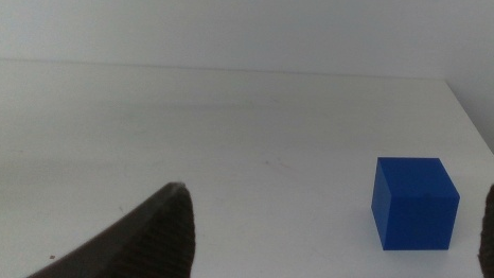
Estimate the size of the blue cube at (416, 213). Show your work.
Actual span ≈ 6.8 cm
Endpoints: (416, 157), (416, 249)
Span in pixels = 249 - 157 = 92 px
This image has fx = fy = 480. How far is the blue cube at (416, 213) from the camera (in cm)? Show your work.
Distance from the camera = focal length * actual span / span in pixels = 480 * 6.8 / 92 = 35.5 cm
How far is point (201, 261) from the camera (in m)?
0.338
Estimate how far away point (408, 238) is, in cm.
35.0
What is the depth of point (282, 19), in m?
0.627
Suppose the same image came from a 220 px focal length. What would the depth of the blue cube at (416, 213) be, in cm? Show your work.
Distance from the camera = focal length * actual span / span in pixels = 220 * 6.8 / 92 = 16.3 cm
